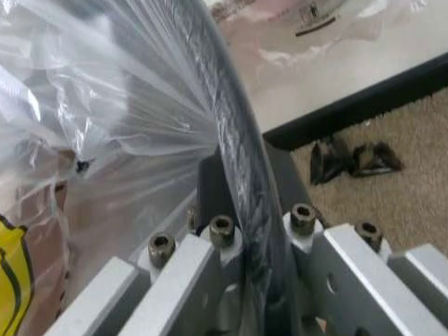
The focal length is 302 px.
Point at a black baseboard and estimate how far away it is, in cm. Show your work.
Pixel: (394, 90)
Edge pixels: (383, 81), (395, 108)
Span in the image = √((395 − 383)² + (108 − 81)²) = 30 px
Physical span ≈ 4.2 cm
Depth = focal length × physical span ÷ span in the image = 302 × 4.2 ÷ 30 = 42.3 cm
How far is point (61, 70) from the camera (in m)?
0.152
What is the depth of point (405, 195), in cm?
40.4
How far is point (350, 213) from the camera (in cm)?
43.5
